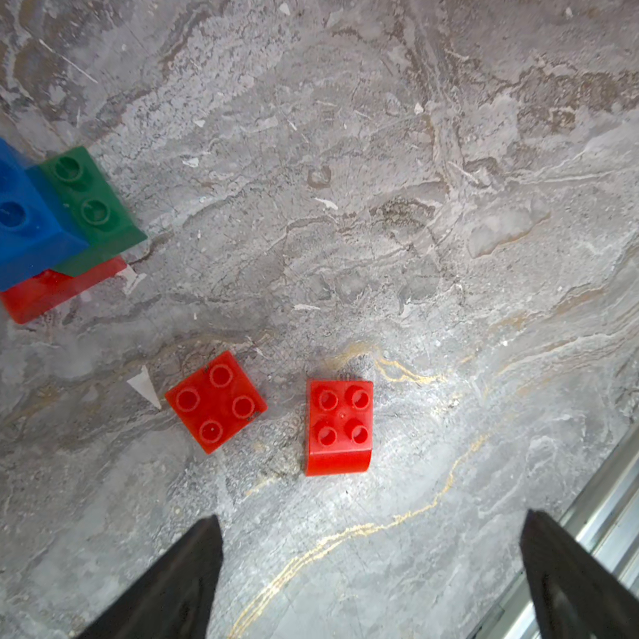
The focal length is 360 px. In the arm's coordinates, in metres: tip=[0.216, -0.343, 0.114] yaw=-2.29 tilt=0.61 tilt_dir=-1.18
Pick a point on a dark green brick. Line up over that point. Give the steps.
Dark green brick: at (99, 214)
Going straight down, the gripper lands at: (322, 451)
Offset right in the image ≈ -0.087 m
Offset up in the image ≈ 0.093 m
Image right, in the arm's axes = (cos(yaw), sin(yaw)) = (cos(-2.29), sin(-2.29)) = (-0.659, -0.752)
Image up, in the arm's axes = (-sin(yaw), cos(yaw)) = (0.752, -0.659)
Move = offset right × image right + offset up × image up = -0.087 × (-0.659, -0.752) + 0.093 × (0.752, -0.659) = (0.127, 0.004) m
Goal = tip + move = (0.216, -0.343) + (0.127, 0.004) = (0.343, -0.339) m
Distance to move = √(0.127² + 0.004²) = 0.127 m
Lined up already (within 0.02 m)? 0.127 ≥ 0.02, so no
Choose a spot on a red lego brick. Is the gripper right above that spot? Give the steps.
Red lego brick: at (216, 402)
Going straight down, the gripper lands at: (322, 451)
Offset right in the image ≈ -0.047 m
Offset up in the image ≈ 0.024 m
Image right, in the arm's axes = (cos(yaw), sin(yaw)) = (cos(-2.29), sin(-2.29)) = (-0.659, -0.752)
Image up, in the arm's axes = (-sin(yaw), cos(yaw)) = (0.752, -0.659)
Move = offset right × image right + offset up × image up = -0.047 × (-0.659, -0.752) + 0.024 × (0.752, -0.659) = (0.049, 0.020) m
Goal = tip + move = (0.216, -0.343) + (0.049, 0.020) = (0.265, -0.323) m
Distance to move = √(0.049² + 0.020²) = 0.053 m
Lined up (within 0.02 m)? 0.053 ≥ 0.02, so no
